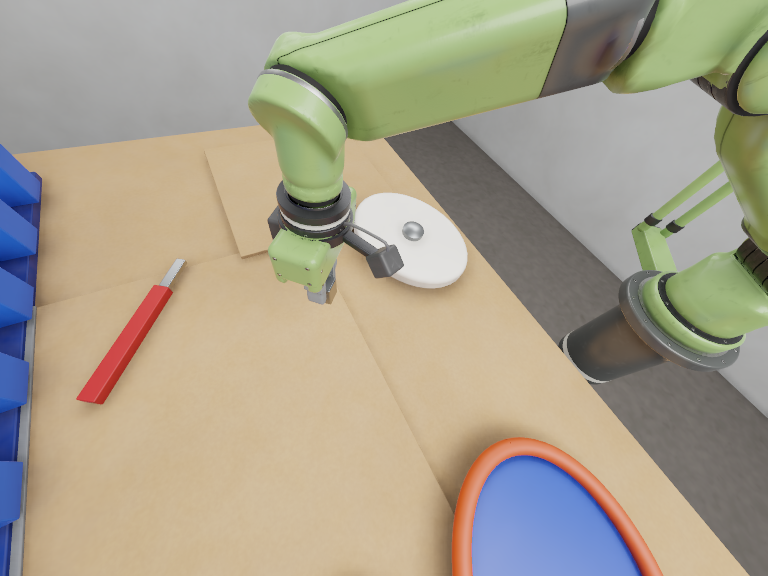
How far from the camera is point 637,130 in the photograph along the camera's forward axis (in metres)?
1.495

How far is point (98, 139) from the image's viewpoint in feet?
5.034

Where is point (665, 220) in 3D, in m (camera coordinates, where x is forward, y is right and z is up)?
(1.516, 1.503, 0.360)

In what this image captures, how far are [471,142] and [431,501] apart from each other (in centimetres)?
266.5

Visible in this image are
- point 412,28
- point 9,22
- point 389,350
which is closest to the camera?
point 412,28

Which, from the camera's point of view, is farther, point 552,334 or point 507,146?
point 507,146

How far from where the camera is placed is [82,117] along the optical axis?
1.438m

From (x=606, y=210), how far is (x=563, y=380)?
174.4cm

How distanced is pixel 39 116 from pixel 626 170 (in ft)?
9.936

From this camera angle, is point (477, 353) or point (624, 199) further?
point (624, 199)

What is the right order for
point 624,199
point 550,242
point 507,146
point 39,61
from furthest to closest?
1. point 507,146
2. point 550,242
3. point 624,199
4. point 39,61

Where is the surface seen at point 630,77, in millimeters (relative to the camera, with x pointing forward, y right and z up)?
(156, 135, 115)

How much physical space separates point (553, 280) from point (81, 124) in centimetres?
270.9

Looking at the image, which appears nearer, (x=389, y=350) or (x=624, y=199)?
(x=389, y=350)

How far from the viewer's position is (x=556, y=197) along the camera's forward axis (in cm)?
198.5

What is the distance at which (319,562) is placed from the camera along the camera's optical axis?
0.328 m

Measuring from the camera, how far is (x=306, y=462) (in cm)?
37.8

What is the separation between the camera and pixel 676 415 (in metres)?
1.363

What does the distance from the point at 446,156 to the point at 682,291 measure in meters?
2.153

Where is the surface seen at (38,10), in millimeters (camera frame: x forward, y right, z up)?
(1137, -1383, 1111)

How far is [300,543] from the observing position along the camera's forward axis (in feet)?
1.098

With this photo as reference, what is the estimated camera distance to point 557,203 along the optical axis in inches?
78.48

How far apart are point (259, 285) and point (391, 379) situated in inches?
11.20
